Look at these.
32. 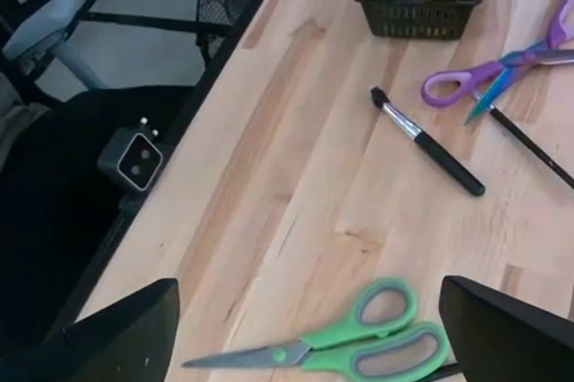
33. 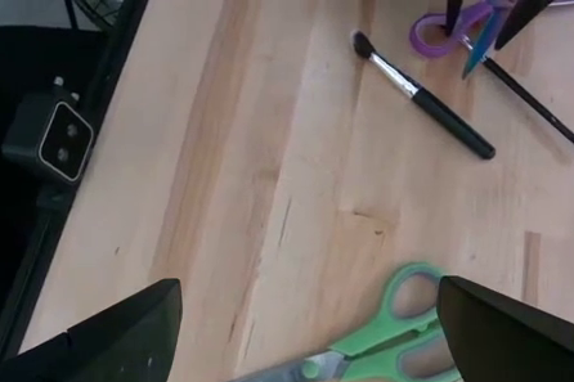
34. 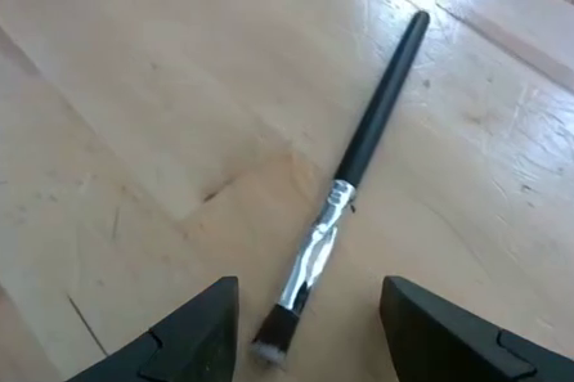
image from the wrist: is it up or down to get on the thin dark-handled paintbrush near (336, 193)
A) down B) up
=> B)
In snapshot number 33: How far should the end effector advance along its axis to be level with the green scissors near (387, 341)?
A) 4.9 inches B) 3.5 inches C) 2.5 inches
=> A)
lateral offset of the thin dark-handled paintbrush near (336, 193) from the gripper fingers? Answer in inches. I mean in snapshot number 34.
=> 0.2 inches right.
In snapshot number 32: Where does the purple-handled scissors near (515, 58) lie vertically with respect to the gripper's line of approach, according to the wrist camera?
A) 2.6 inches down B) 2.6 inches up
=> B)
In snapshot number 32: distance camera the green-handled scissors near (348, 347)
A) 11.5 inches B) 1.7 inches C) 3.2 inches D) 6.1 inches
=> A)
